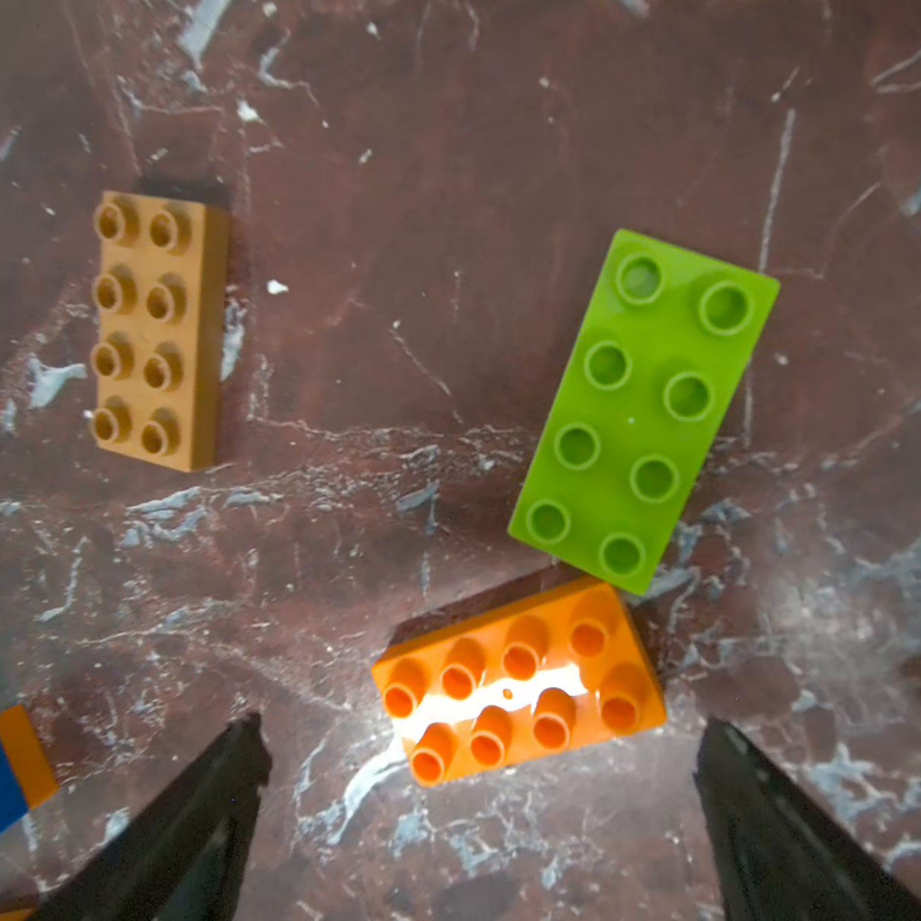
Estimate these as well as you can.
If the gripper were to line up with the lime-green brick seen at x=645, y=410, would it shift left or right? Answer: right
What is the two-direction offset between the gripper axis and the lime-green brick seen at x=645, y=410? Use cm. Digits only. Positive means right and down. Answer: 3.3, -4.9
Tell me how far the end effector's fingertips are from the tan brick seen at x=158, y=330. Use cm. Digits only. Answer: 12.1
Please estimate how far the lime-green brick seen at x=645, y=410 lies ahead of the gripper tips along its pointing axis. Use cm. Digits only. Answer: 3.3
